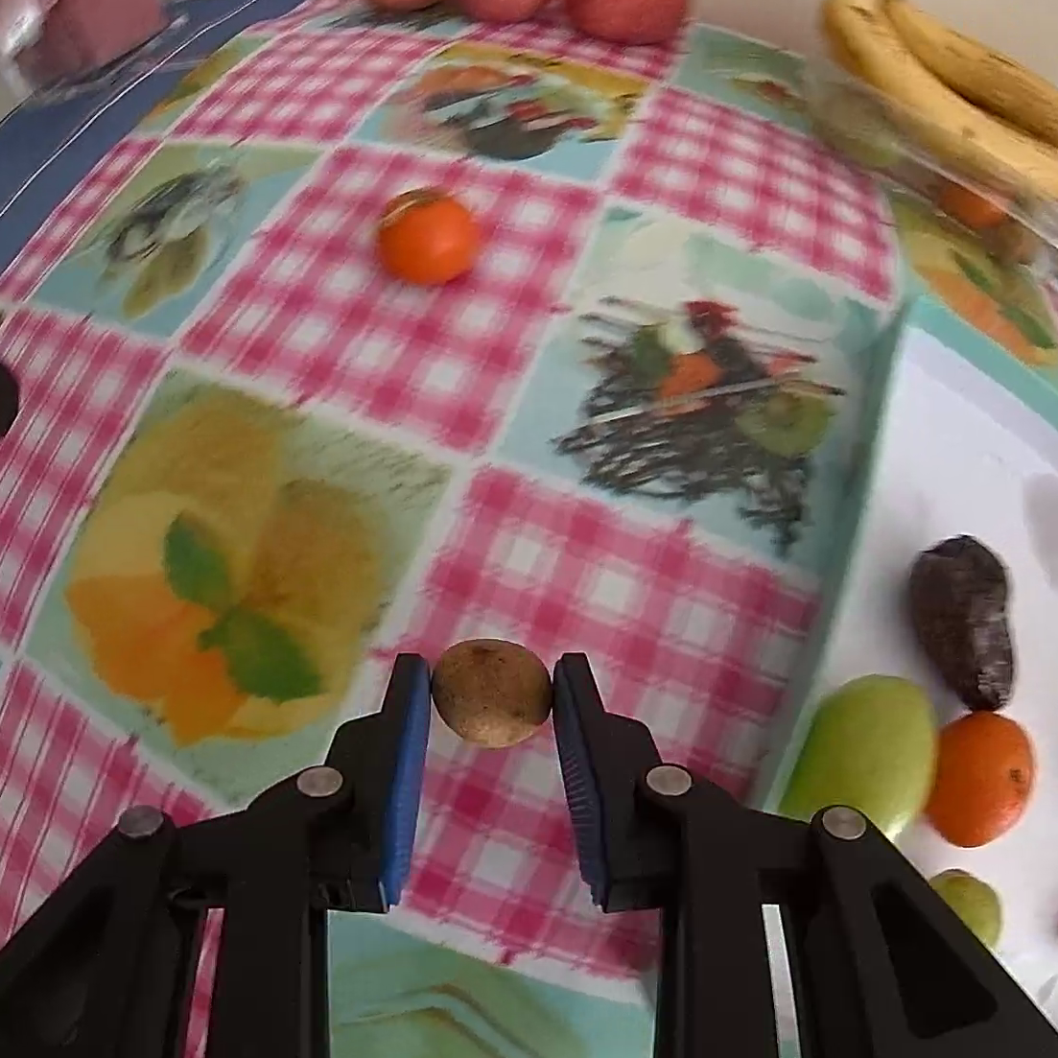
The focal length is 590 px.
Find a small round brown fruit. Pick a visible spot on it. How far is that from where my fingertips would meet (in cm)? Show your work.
Where the fingertips would meet: at (489, 682), depth ≈ 12.9 cm
Small round brown fruit: at (489, 685), depth ≈ 11.0 cm
Forward = object depth - fingertip depth = 11.0 - 12.9 = -1.9 cm
Right of the fingertips ≈ 0.0 cm
Down from the fingertips ≈ -0.5 cm
Distance = √(forward² + right² + down²) = √((-1.9)² + 0.0² + (-0.5)²) = 2.0 cm
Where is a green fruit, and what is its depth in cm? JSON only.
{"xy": [868, 755], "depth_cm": 10.1}
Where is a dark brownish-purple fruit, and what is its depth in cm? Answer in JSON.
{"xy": [958, 581], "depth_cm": 11.6}
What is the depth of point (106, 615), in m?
0.153
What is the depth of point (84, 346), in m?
0.189
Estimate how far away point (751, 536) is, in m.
0.154
